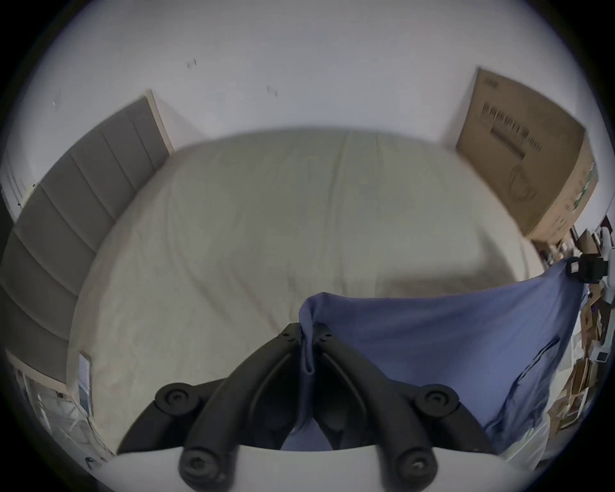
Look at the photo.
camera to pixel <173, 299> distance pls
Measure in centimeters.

Approximately 25.9 centimeters.

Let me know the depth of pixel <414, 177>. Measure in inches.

Approximately 17.7 inches.

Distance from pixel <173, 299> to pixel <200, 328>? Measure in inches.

Approximately 3.3 inches.

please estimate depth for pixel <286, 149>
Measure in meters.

Approximately 0.545 meters.

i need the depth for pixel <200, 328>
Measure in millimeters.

Approximately 233 millimeters.

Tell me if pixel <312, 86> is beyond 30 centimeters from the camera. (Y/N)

Y.

